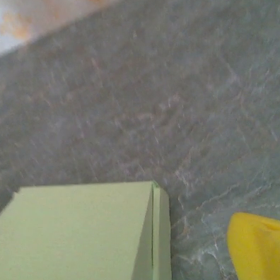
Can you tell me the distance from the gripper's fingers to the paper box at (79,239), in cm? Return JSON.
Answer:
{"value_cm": 12.1}
